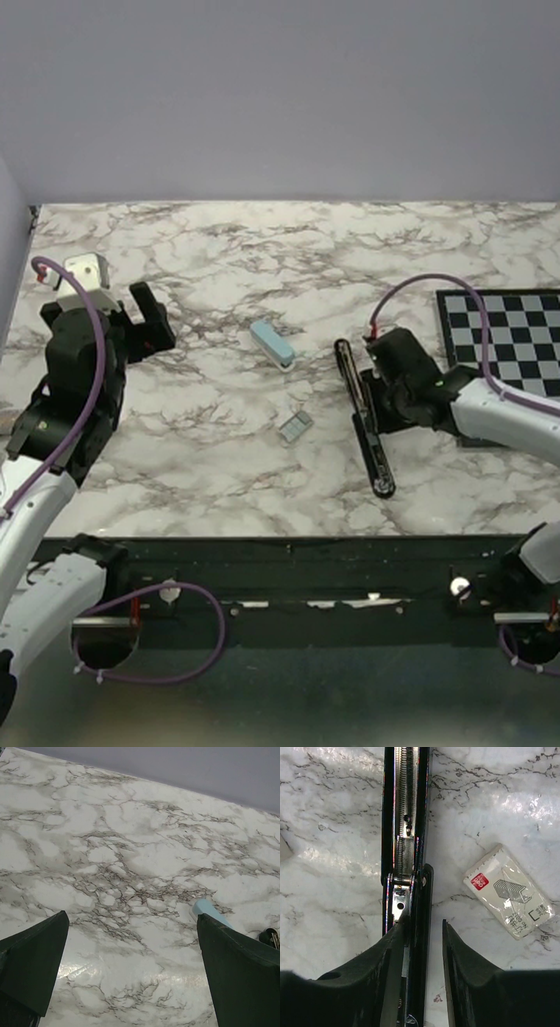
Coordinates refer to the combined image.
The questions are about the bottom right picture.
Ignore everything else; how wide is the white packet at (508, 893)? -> 30 millimeters.
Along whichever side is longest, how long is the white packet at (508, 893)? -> 54 millimeters.
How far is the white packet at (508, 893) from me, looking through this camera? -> 147 millimeters.
